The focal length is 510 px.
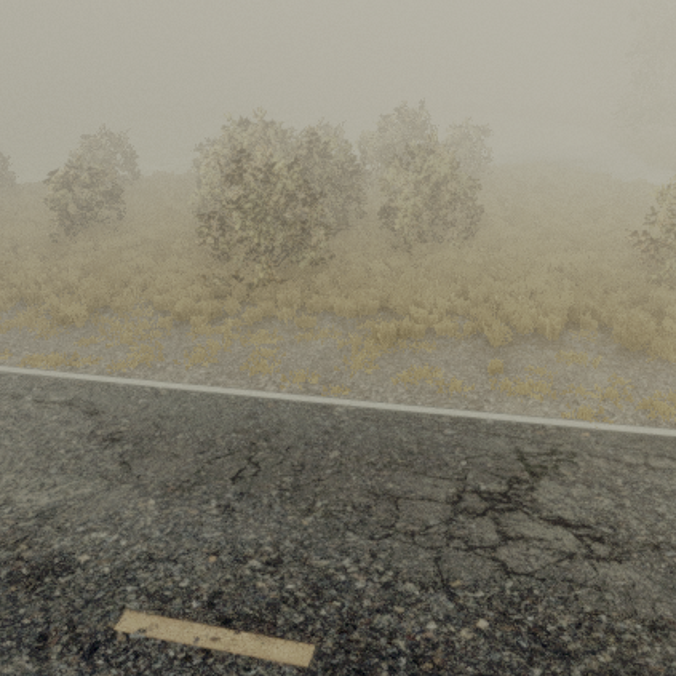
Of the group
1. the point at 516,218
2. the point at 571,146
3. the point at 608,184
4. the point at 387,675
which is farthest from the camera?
the point at 571,146

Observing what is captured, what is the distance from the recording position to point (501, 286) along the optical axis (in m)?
11.3

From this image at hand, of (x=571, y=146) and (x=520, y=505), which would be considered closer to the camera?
(x=520, y=505)

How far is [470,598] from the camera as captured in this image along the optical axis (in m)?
4.71

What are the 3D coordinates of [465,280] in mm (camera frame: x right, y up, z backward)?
(3117, 1408, -12004)

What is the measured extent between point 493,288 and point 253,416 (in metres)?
5.98

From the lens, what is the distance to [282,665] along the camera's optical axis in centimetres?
445

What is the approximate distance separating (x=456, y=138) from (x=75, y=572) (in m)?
20.9

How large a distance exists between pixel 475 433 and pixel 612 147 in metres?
34.4

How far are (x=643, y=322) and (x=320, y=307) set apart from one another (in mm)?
6457

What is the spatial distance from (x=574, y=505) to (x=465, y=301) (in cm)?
597

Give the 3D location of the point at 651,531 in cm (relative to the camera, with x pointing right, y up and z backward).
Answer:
(323, -199, -507)

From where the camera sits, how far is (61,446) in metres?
7.40

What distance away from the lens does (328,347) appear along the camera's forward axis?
9697mm

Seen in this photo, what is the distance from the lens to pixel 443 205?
13761 millimetres

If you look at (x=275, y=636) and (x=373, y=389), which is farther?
(x=373, y=389)

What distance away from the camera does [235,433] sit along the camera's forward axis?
7302 mm

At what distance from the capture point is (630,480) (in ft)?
18.8

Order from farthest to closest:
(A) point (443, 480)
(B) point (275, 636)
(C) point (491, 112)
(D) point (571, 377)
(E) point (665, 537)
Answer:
1. (C) point (491, 112)
2. (D) point (571, 377)
3. (A) point (443, 480)
4. (E) point (665, 537)
5. (B) point (275, 636)

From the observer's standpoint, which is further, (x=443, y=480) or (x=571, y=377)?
(x=571, y=377)

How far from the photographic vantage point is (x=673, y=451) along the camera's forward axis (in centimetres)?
610

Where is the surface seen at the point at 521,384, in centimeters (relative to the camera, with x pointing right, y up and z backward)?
(295, -73, -793)

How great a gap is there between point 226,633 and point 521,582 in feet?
8.65
